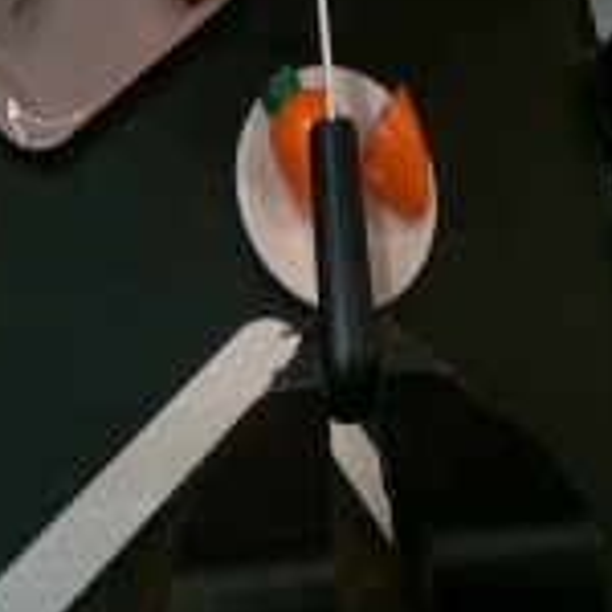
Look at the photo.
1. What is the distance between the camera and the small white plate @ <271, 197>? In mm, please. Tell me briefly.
The camera is separated from the small white plate @ <271, 197> by 291 mm.
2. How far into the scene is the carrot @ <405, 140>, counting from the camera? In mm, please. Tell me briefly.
In camera coordinates, the carrot @ <405, 140> has a depth of 288 mm.
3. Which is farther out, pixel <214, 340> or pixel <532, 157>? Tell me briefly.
Checking pixel <214, 340> against pixel <532, 157>, the farther from the camera turns out to be pixel <532, 157>.
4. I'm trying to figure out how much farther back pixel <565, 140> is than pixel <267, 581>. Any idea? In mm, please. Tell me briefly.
The extra depth of pixel <565, 140> over pixel <267, 581> is 275 mm.
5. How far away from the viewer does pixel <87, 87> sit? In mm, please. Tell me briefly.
The distance from the camera to pixel <87, 87> is 293 mm.
